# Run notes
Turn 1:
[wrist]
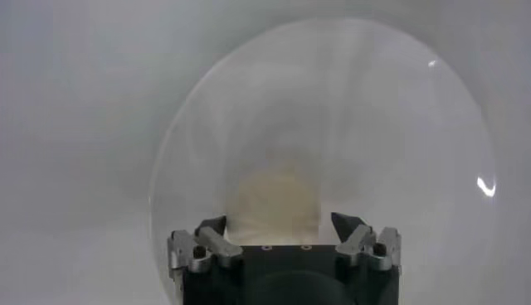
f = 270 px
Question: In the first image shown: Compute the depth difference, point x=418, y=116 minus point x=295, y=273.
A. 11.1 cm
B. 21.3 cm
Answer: A. 11.1 cm

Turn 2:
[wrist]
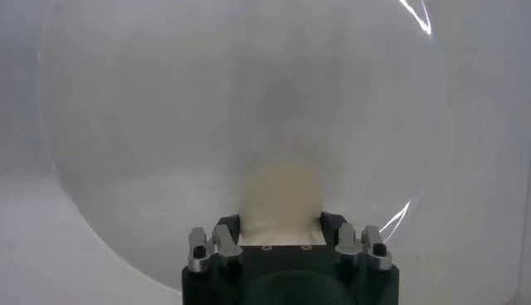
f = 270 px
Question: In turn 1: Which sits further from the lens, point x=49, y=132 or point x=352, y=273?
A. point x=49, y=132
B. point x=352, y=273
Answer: A. point x=49, y=132

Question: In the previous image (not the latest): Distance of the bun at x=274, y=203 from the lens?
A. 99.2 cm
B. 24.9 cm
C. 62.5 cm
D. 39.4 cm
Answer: B. 24.9 cm

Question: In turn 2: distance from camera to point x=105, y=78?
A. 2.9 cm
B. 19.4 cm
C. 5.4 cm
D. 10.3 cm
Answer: B. 19.4 cm

